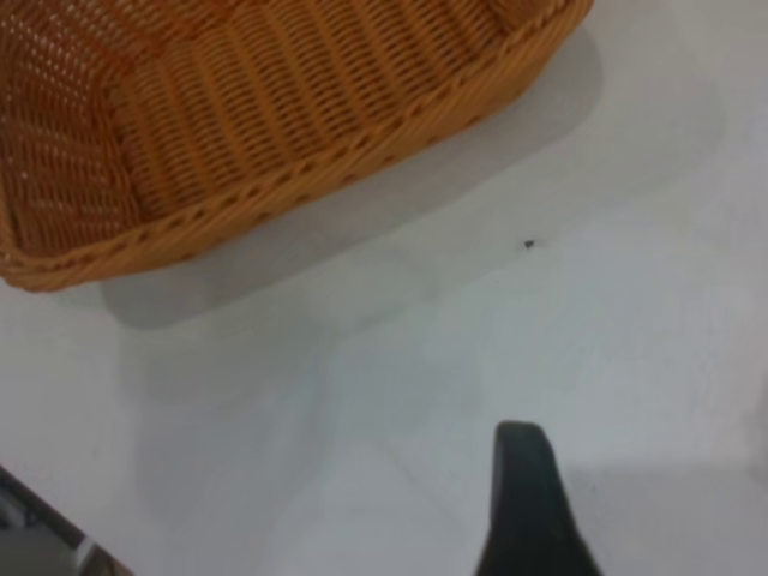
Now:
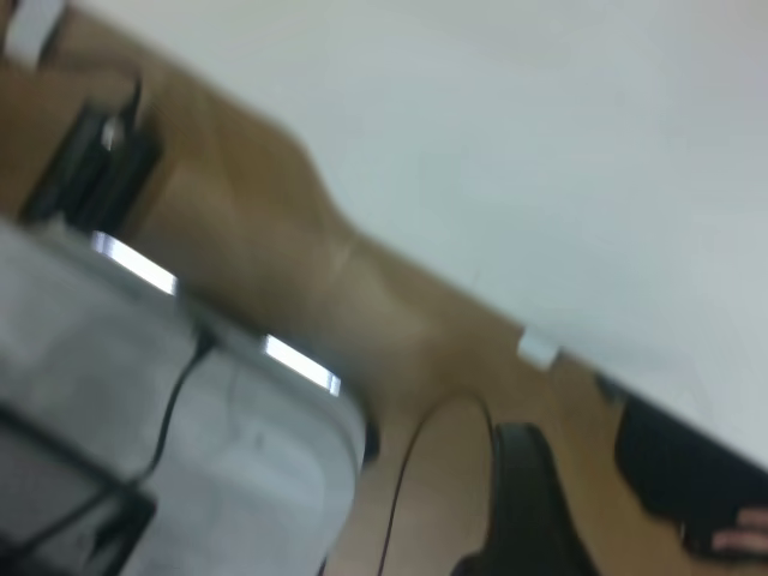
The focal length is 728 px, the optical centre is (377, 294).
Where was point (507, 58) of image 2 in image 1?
out of view
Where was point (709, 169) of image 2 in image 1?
out of view
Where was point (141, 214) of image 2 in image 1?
out of view
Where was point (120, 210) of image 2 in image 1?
out of view
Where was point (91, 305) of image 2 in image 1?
out of view
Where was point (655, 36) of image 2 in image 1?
out of view
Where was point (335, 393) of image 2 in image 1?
out of view
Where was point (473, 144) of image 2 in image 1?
out of view
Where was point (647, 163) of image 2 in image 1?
out of view
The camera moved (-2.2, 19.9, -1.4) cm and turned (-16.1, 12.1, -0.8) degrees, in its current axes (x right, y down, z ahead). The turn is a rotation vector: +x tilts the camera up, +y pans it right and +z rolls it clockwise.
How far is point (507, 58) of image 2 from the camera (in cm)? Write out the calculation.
Match in image 1: out of view, so can't triangulate
Depth by eye ~ 35.1 cm
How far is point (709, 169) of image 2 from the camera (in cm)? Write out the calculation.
Match in image 1: out of view, so can't triangulate
Depth by eye ~ 34.8 cm
